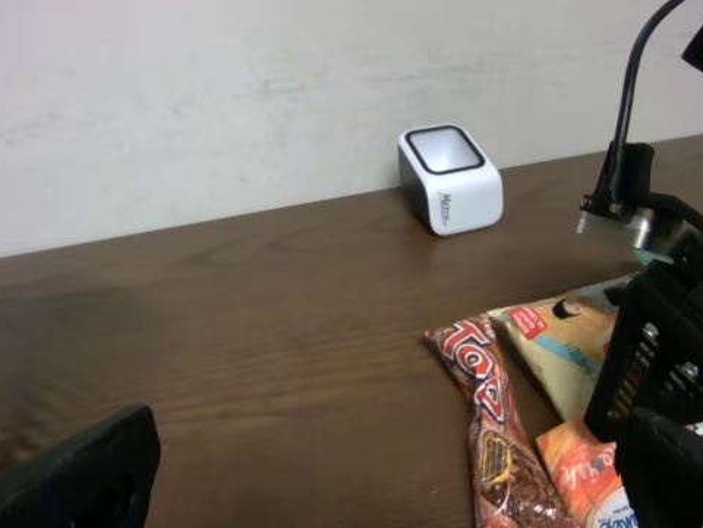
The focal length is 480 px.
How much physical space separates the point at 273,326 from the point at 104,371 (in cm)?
13.4

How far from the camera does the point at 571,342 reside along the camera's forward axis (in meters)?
0.294

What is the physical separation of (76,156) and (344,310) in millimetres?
366

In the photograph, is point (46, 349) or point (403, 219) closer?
point (46, 349)

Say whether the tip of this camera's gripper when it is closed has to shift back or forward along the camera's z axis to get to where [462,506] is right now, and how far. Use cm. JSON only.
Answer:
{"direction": "forward", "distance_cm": 15.8}

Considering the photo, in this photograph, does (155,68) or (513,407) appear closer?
(513,407)

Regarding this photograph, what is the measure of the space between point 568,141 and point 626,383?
55.9cm

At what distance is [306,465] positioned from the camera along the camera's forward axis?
0.288 meters

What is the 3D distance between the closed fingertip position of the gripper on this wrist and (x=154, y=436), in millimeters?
46

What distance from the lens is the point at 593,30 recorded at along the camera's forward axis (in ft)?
2.002

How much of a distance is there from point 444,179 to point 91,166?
0.399m

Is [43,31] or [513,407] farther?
[43,31]

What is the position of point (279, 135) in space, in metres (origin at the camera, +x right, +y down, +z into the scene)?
(-0.087, -0.156, 0.588)

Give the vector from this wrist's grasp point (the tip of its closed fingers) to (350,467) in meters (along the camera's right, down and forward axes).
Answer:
(-0.006, 0.087, 0.188)

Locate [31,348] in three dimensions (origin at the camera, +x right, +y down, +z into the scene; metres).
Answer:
(-0.274, 0.072, 0.424)

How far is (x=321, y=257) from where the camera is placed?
508mm

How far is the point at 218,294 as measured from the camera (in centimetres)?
46.6

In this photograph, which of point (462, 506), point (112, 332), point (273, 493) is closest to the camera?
point (462, 506)

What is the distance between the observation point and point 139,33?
510mm

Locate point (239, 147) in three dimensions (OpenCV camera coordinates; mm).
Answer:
(-134, -141, 585)

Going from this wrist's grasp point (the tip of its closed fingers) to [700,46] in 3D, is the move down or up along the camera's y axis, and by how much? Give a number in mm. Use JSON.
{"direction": "up", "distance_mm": 122}

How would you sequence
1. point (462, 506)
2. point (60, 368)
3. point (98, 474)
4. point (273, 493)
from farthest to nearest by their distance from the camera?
point (60, 368) > point (273, 493) > point (462, 506) > point (98, 474)

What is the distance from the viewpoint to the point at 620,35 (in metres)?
0.621

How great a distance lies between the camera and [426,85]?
598 millimetres

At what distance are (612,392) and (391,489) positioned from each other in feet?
0.430

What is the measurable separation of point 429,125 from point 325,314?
0.330 metres

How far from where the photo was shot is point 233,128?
1.880 feet
